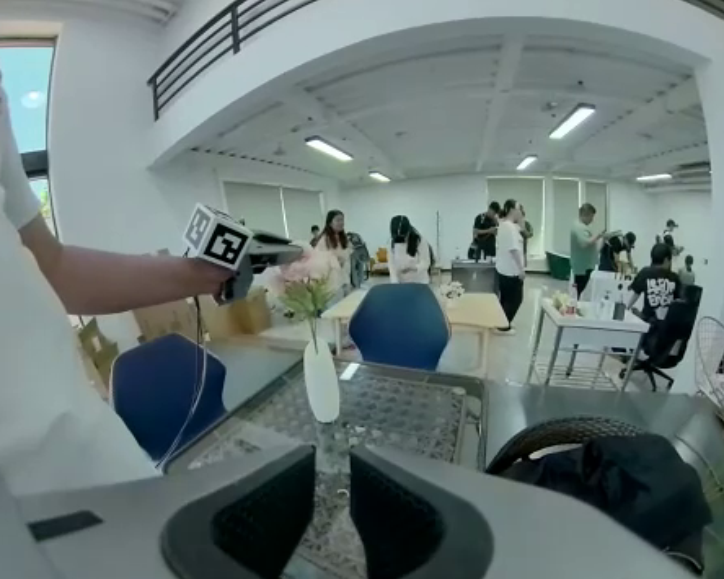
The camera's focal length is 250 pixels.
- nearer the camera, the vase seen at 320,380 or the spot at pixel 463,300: The vase seen at 320,380.
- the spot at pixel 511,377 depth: 210 cm.
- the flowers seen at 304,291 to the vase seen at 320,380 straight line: 20 cm.
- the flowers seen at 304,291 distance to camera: 48 cm.
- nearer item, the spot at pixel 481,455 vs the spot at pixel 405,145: The spot at pixel 481,455.
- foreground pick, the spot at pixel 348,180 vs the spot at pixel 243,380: The spot at pixel 243,380.
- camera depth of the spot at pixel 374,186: 624 cm.
